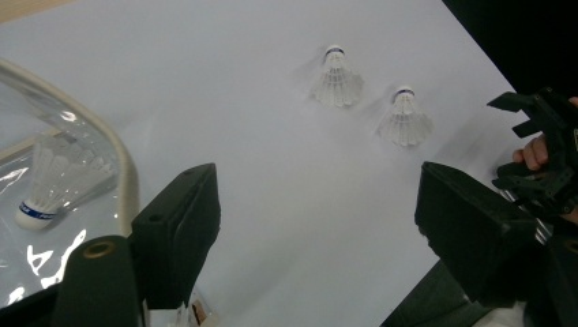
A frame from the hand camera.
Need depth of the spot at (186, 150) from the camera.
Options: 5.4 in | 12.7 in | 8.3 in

12.7 in

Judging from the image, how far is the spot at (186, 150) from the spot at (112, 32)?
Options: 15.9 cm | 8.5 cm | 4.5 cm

15.9 cm

